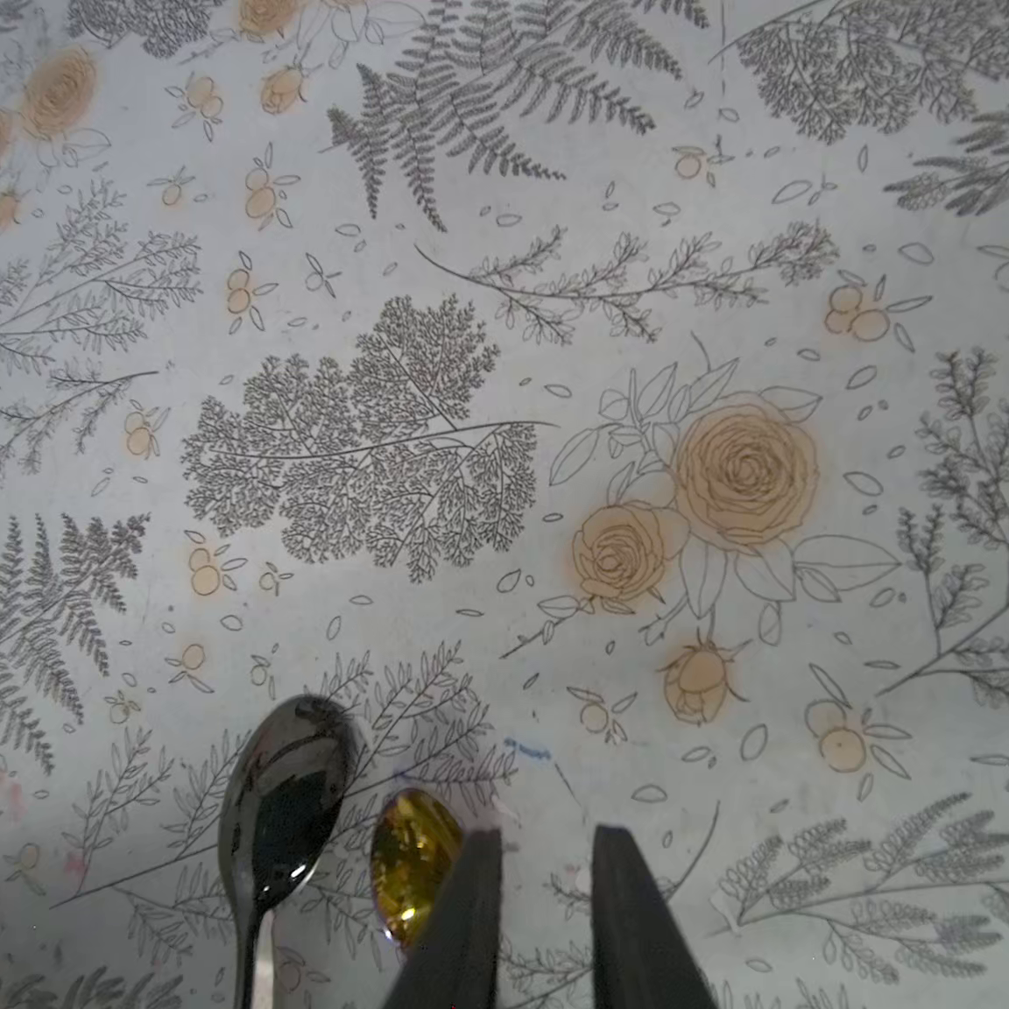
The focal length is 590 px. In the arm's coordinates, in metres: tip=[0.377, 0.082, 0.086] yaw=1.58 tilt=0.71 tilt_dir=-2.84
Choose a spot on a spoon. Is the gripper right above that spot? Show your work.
Spoon: pixel (293, 772)
Where the gripper would land: (609, 780)
Error right in the picture ≈ -0.091 m
Error up in the picture ≈ 0.000 m
Picture right, in the arm's axes = (cos(yaw), sin(yaw)) = (cos(1.58), sin(1.58)) = (-0.009, 1.000)
Picture up, in the arm's axes = (-sin(yaw), cos(yaw)) = (-1.000, -0.009)
Move = error right × picture right + error up × picture up = -0.091 × (-0.009, 1.000) + 0.000 × (-1.000, -0.009) = (0.001, -0.091) m
Target = tip + move = (0.377, 0.082) + (0.001, -0.091) = (0.378, -0.009) m
Length of the move = √(0.001² + (-0.091)²) = 0.091 m
Lined up (within 0.02 m)? 0.091 ≥ 0.02, so no
